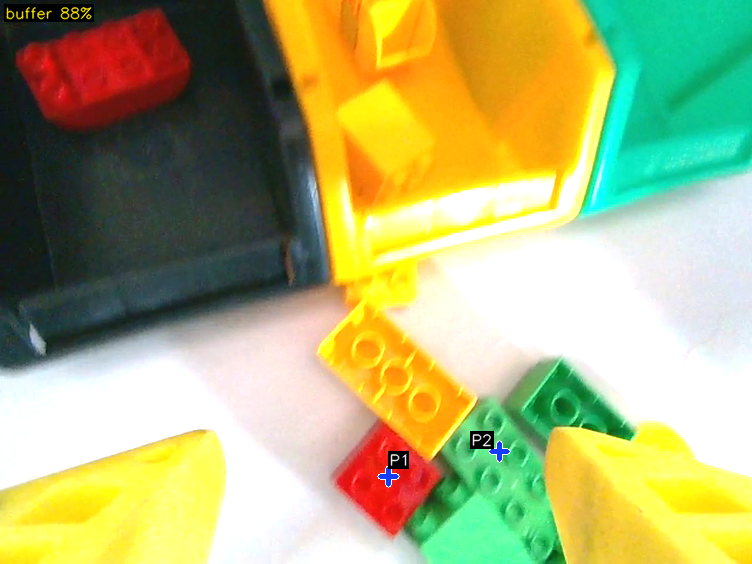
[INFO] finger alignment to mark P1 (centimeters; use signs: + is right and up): 0.3, -7.6
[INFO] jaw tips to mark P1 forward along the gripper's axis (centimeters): 6.1
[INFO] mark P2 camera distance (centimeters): 19.2
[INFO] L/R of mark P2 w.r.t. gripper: right
